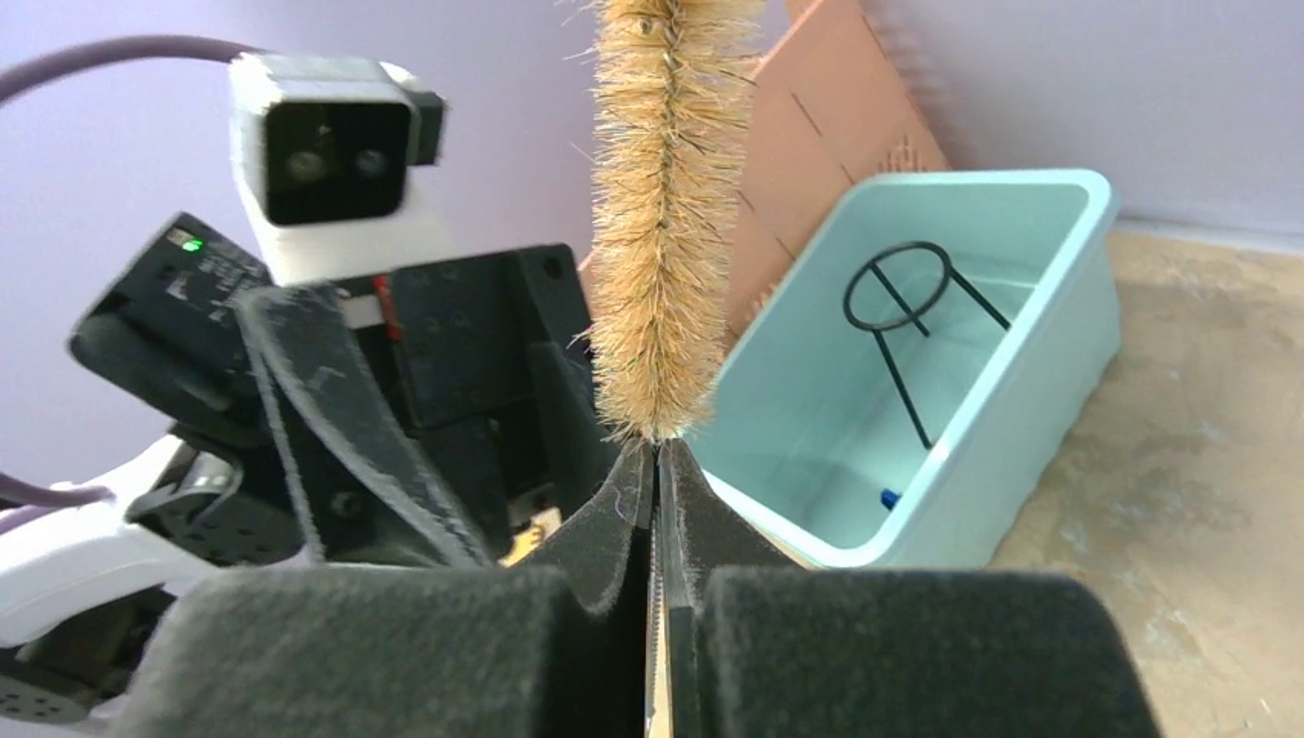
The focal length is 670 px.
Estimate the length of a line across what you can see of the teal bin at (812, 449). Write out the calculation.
True size ≈ 22.8 cm
Edges: (792, 269), (1063, 436)
Size in the image = √((1063 − 792)² + (436 − 269)²) = 318 px
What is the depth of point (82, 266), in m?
0.617
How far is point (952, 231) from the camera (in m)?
0.518
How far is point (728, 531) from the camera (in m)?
0.091
